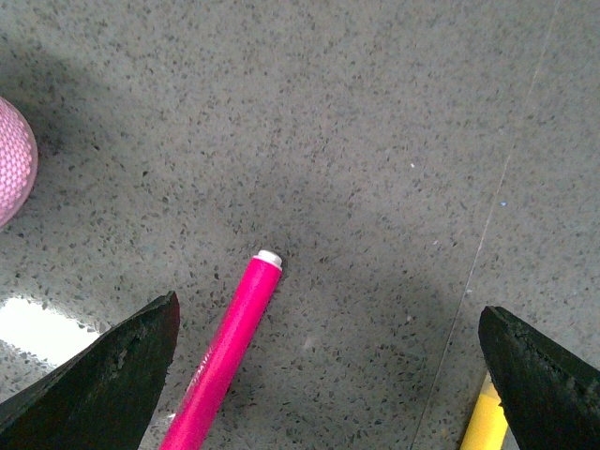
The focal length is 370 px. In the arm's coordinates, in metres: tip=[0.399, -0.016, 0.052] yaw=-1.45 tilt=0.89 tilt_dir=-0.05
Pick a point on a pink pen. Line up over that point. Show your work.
Pink pen: pixel (188, 430)
Going straight down, the gripper lands at: (279, 334)
Error right in the picture ≈ -0.036 m
Error up in the picture ≈ -0.039 m
Picture right, in the arm's axes = (cos(yaw), sin(yaw)) = (cos(-1.45), sin(-1.45)) = (0.121, -0.993)
Picture up, in the arm's axes = (-sin(yaw), cos(yaw)) = (0.993, 0.121)
Move = error right × picture right + error up × picture up = -0.036 × (0.121, -0.993) + (-0.039) × (0.993, 0.121) = (-0.043, 0.031) m
New position = tip + move = (0.399, -0.016) + (-0.043, 0.031) = (0.356, 0.015) m
Length of the move = √((-0.043)² + 0.031²) = 0.053 m
Lined up before the move (within 0.02 m)? 0.053 ≥ 0.02, so no
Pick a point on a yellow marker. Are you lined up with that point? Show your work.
Yellow marker: pixel (478, 436)
Going straight down, the gripper lands at: (279, 334)
Error right in the picture ≈ 0.095 m
Error up in the picture ≈ -0.044 m
Picture right, in the arm's axes = (cos(yaw), sin(yaw)) = (cos(-1.45), sin(-1.45)) = (0.121, -0.993)
Picture up, in the arm's axes = (-sin(yaw), cos(yaw)) = (0.993, 0.121)
Move = error right × picture right + error up × picture up = 0.095 × (0.121, -0.993) + (-0.044) × (0.993, 0.121) = (-0.032, -0.100) m
New position = tip + move = (0.399, -0.016) + (-0.032, -0.100) = (0.367, -0.116) m
Length of the move = √((-0.032)² + (-0.100)²) = 0.105 m
Lined up (within 0.02 m)? 0.105 ≥ 0.02, so no
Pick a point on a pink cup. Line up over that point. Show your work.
Pink cup: pixel (17, 141)
Going straight down, the gripper lands at: (279, 334)
Error right in the picture ≈ -0.118 m
Error up in the picture ≈ 0.074 m
Picture right, in the arm's axes = (cos(yaw), sin(yaw)) = (cos(-1.45), sin(-1.45)) = (0.121, -0.993)
Picture up, in the arm's axes = (-sin(yaw), cos(yaw)) = (0.993, 0.121)
Move = error right × picture right + error up × picture up = -0.118 × (0.121, -0.993) + 0.074 × (0.993, 0.121) = (0.059, 0.126) m
New position = tip + move = (0.399, -0.016) + (0.059, 0.126) = (0.458, 0.110) m
Length of the move = √(0.059² + 0.126²) = 0.139 m
Lined up before the move (within 0.02 m)? 0.139 ≥ 0.02, so no
